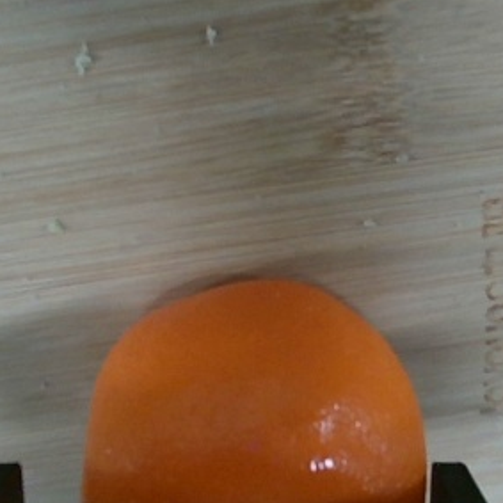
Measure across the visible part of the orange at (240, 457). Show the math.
Actual size ~ 6.6 cm
Opposite edges: (86, 457), (425, 457)
Size in pixels = 425 - 86 = 339 px
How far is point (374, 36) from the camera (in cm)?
13.8
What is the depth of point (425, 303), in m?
0.169
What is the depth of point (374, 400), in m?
0.129
